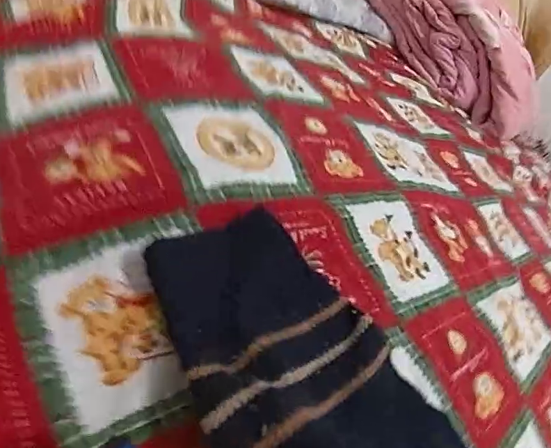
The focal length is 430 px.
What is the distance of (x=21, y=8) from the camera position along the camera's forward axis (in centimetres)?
28.7

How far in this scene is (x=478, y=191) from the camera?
476 mm

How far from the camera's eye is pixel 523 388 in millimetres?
256

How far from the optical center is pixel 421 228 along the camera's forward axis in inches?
12.26

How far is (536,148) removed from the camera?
1.160m

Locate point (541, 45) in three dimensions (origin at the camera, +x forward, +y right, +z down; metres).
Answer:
(1.331, 1.005, -0.768)

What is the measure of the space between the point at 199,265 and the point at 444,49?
74.6 centimetres

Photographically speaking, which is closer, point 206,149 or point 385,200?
point 206,149

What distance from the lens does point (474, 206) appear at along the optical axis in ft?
1.434

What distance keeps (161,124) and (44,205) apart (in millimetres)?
89

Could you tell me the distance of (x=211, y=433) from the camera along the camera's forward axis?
126mm

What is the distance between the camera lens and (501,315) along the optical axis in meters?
0.302

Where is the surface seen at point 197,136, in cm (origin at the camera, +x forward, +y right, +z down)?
(24.5, -4.5, -5.3)

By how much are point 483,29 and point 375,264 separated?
0.686m

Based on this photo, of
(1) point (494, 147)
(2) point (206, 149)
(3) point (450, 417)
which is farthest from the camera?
(1) point (494, 147)

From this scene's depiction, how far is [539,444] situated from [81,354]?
0.947ft

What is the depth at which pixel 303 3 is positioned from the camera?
1.902 ft

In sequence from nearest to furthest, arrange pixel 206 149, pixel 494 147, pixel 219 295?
pixel 219 295 < pixel 206 149 < pixel 494 147

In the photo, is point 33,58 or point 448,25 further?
point 448,25

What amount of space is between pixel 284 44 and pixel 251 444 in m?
0.416

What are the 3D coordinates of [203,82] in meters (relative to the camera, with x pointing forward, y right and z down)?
(0.291, -0.050, -0.103)

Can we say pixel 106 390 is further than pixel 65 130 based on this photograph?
No

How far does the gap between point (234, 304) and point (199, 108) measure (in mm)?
149
